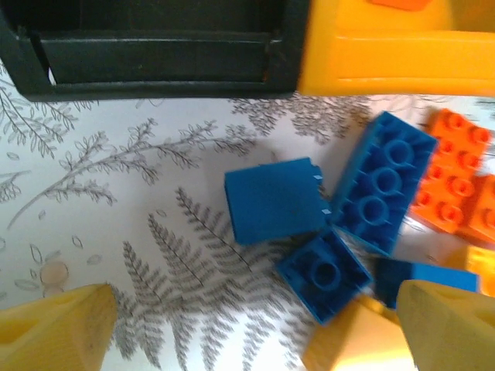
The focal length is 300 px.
Query: how far left right up down to get on the yellow-orange lego seen at column 363, row 339
Give it in m. Number only. Count left and down as positive.
Result: (-0.045, 0.039)
Query: right shift needed to reach the blue lego seen at column 323, row 272? (yes/no)
Result: yes
Query: Sideways adjustment for the red-orange lego seen at column 445, row 185? Give it in m. Number only. Count left as positive.
Result: -0.102
Query: Determine the vertical component, in the gripper camera image, of the red-orange lego seen at column 445, row 185's offset from the gripper's pointing line. Give it in m. Number only. Use signs: + is down.
Result: -0.003
Query: How far ahead, along the approach direction, is the red-orange lego seen at column 445, row 185 from the gripper fingers? Give it in m. Number only.
Result: 0.075
Query: Would the gripper still be short of the blue lego seen at column 323, row 272 after advancing 0.022 m in the direction it points? (yes/no)
Result: yes
